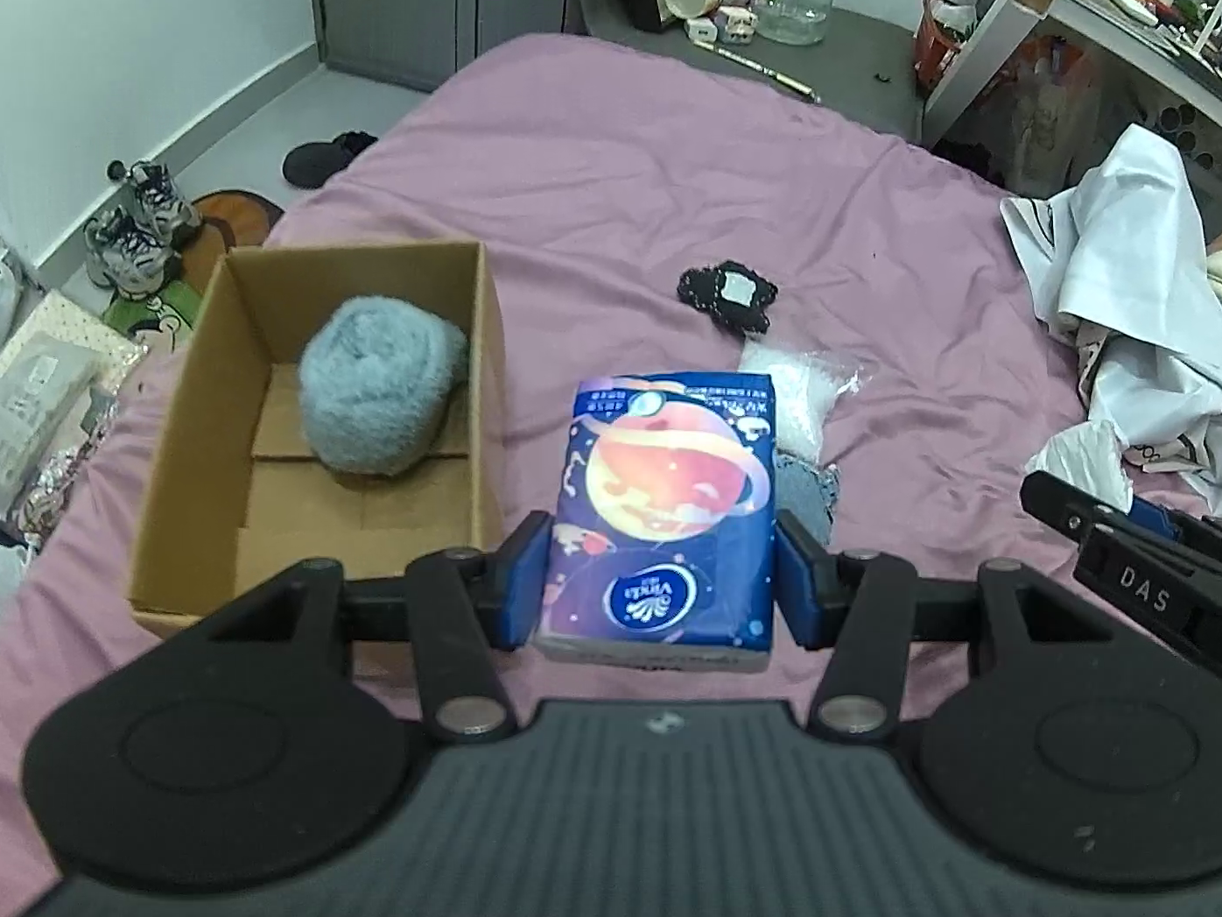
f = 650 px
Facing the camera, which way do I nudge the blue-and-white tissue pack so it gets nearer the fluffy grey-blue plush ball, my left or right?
right
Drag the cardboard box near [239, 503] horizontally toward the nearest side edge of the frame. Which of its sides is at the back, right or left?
right
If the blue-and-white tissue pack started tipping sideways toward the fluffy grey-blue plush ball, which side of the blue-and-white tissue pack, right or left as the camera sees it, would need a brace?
left
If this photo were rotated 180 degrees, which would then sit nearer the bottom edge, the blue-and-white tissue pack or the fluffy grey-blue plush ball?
the fluffy grey-blue plush ball
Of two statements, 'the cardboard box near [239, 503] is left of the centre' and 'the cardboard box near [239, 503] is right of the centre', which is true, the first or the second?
the first
